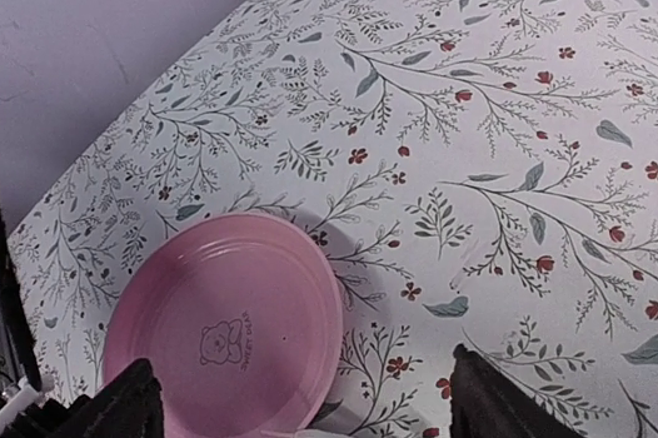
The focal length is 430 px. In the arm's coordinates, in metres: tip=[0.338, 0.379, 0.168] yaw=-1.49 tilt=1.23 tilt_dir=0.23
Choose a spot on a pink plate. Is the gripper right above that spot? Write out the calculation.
Pink plate: pixel (233, 314)
Going straight down, the gripper lands at: (420, 435)
Gap right in the picture ≈ -0.122 m
Gap up in the picture ≈ 0.099 m
Picture right, in the arm's axes = (cos(yaw), sin(yaw)) = (cos(-1.49), sin(-1.49)) = (0.081, -0.997)
Picture up, in the arm's axes = (-sin(yaw), cos(yaw)) = (0.997, 0.081)
Move = gap right × picture right + gap up × picture up = -0.122 × (0.081, -0.997) + 0.099 × (0.997, 0.081) = (0.089, 0.130) m
Goal = tip + move = (0.338, 0.379) + (0.089, 0.130) = (0.427, 0.509) m
Distance to move = √(0.089² + 0.130²) = 0.158 m
Lined up (within 0.02 m)? 0.158 ≥ 0.02, so no
